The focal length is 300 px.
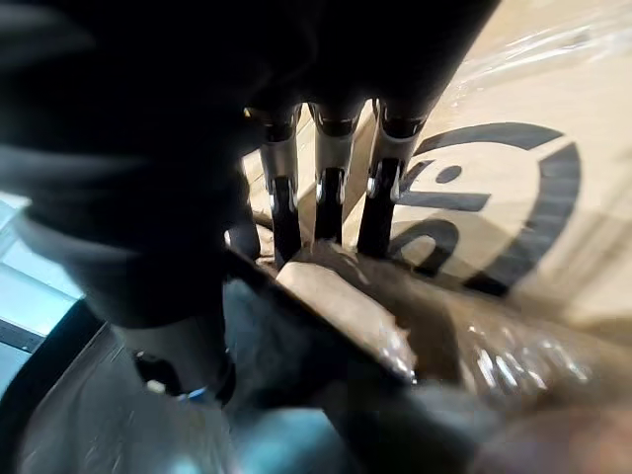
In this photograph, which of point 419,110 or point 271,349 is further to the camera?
point 271,349

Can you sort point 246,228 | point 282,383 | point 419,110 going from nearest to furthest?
point 419,110
point 282,383
point 246,228

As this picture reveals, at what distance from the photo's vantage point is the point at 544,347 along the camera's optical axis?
0.09 m

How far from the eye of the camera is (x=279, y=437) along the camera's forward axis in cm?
10.0

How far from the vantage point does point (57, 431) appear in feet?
0.56

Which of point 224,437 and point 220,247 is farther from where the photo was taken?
point 224,437

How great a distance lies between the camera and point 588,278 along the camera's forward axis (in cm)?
11.5

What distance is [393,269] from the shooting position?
12.4cm

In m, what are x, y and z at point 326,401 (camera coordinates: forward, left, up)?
(0.100, -0.006, -0.052)

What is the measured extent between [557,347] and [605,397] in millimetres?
17

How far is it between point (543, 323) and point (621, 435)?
36 mm

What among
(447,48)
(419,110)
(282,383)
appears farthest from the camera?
(282,383)

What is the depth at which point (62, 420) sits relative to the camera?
0.17m

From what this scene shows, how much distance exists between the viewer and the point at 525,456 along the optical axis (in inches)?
3.03

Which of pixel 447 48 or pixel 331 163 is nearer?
pixel 447 48

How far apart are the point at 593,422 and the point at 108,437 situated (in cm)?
20.5

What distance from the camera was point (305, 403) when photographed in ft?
0.34

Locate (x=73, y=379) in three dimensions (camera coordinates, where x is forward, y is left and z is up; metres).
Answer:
(0.187, 0.148, -0.083)

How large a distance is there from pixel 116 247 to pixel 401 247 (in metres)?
0.15

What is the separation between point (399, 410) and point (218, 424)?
0.07 meters

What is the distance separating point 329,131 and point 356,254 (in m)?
0.05

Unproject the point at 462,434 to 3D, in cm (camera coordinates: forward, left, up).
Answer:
(8.3, -4.3, -5.2)

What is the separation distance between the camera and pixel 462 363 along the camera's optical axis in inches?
3.78
